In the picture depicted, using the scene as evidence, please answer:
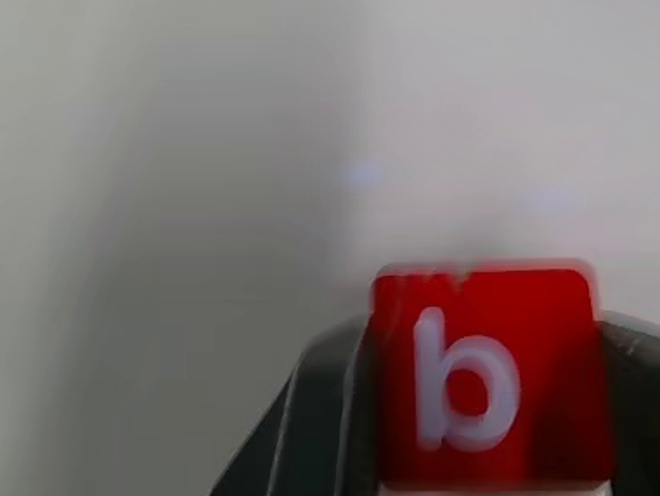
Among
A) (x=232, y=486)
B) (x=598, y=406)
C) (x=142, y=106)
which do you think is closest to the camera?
(x=232, y=486)

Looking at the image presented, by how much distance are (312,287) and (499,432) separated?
4.6 cm

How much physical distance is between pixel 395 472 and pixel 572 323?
0.105 ft

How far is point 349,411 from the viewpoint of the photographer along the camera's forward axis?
72 millimetres

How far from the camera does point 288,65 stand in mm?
144

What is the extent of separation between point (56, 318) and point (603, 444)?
3.77 inches

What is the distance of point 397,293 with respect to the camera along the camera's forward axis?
99 millimetres

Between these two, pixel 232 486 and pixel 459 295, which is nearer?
pixel 232 486

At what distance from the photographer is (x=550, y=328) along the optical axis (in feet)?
0.304

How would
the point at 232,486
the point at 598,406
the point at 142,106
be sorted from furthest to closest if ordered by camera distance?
the point at 142,106 > the point at 598,406 > the point at 232,486

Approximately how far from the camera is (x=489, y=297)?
96mm

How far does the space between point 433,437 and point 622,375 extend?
2.6cm

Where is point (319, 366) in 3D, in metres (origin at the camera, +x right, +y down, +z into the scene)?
(-0.001, 0.014, 0.081)

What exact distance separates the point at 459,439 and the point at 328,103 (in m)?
0.076

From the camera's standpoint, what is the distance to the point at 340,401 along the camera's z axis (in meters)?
0.073

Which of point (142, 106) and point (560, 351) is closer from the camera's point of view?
point (560, 351)

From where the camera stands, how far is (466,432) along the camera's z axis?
9.0 cm

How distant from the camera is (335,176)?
0.133m

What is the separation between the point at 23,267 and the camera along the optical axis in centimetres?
13.1

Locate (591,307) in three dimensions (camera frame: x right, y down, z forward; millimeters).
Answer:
(37, 8, 93)

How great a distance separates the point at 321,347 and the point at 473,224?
1.93 inches

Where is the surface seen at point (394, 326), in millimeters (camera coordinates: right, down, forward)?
(9, 11, 97)

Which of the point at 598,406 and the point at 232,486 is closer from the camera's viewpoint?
the point at 232,486
